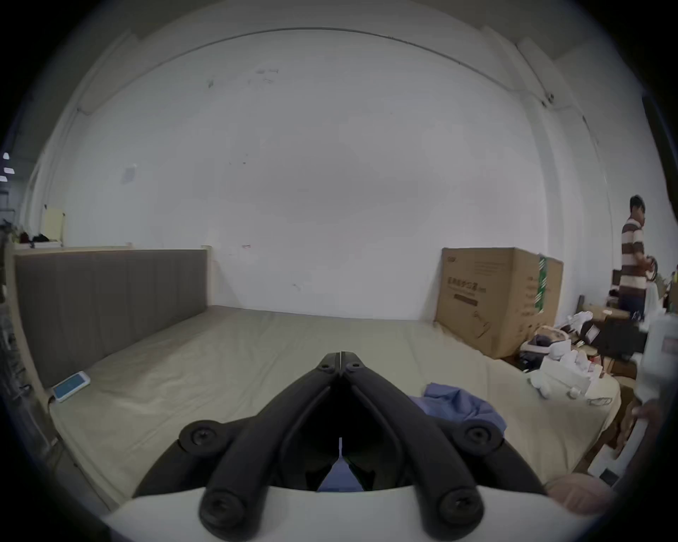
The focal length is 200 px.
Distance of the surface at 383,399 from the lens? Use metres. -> 0.066 m.
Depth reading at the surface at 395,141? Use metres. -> 1.144 m.
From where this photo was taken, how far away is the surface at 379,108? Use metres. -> 1.113 m.
